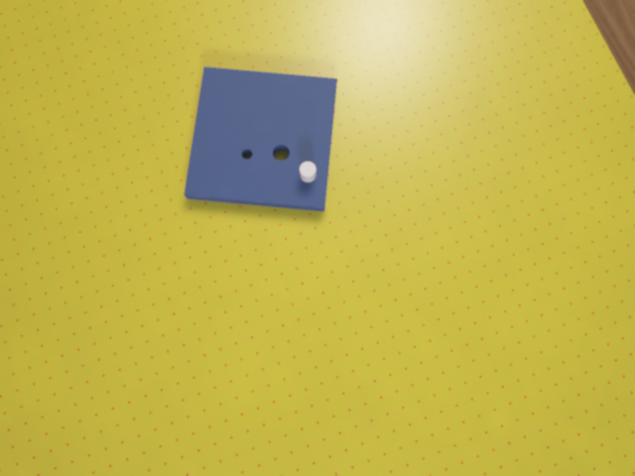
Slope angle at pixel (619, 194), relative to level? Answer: 0 degrees
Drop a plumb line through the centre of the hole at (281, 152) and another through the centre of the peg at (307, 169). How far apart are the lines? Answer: 25 mm
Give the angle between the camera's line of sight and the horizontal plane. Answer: 78 degrees
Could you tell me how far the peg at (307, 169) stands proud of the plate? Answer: 12 mm
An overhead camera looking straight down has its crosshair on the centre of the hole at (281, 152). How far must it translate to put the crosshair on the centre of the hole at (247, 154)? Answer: 24 mm
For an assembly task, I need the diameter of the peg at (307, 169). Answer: 11 mm
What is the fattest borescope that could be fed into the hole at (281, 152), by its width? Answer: 12 mm
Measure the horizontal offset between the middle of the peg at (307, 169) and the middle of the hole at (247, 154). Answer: 45 mm
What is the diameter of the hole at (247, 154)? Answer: 8 mm
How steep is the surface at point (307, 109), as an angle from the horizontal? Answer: 0 degrees
